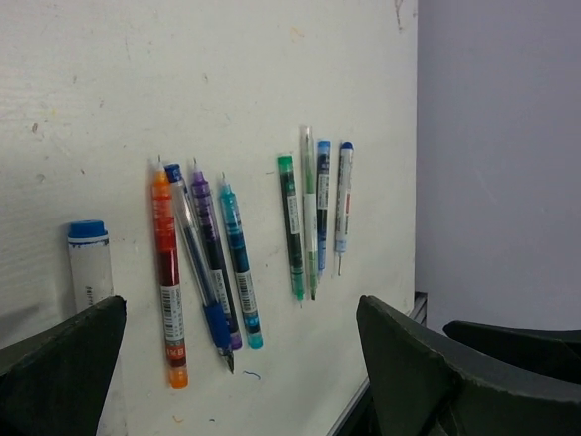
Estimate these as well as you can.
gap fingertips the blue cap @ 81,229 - 0.07 metres
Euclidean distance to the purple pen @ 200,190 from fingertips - 0.09 metres
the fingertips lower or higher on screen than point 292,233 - lower
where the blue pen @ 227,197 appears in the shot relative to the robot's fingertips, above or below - above
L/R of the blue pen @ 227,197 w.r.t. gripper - left
